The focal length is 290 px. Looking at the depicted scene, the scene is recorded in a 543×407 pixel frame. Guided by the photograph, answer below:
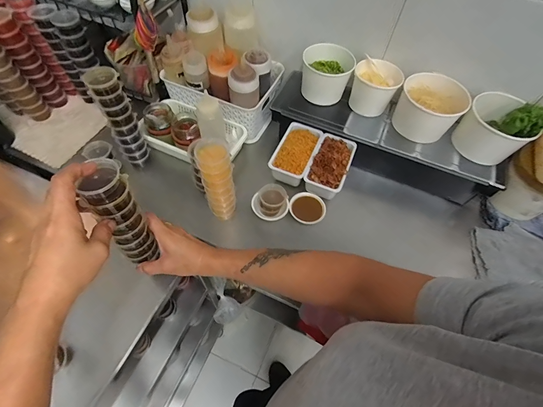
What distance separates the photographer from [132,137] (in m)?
0.591

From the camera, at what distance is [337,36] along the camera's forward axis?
670mm

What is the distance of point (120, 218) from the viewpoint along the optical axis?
36.7 centimetres

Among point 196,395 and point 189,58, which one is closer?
point 189,58

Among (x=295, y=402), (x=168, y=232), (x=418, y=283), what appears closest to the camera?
(x=295, y=402)

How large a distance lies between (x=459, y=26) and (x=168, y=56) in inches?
24.62

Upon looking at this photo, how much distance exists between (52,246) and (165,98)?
53.2 cm

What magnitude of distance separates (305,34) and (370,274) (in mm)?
649

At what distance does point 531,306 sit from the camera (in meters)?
0.200

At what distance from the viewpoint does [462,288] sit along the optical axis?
253 millimetres

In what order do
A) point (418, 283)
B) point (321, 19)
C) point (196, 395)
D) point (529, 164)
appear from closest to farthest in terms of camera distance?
point (418, 283), point (529, 164), point (321, 19), point (196, 395)

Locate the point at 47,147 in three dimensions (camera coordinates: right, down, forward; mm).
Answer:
(-516, -129, 664)

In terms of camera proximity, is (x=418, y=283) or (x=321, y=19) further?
(x=321, y=19)

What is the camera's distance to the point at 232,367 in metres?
1.211

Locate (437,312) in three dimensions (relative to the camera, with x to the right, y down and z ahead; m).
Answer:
(0.142, 0.094, 0.248)

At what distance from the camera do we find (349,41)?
652 millimetres

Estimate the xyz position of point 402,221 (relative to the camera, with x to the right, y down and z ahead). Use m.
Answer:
(0.291, 0.039, 0.639)

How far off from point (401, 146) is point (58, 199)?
1.915 ft

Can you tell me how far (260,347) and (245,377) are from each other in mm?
126

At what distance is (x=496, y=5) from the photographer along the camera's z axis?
0.502m

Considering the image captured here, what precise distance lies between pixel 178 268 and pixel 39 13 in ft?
1.993

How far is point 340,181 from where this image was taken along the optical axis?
56.3 cm
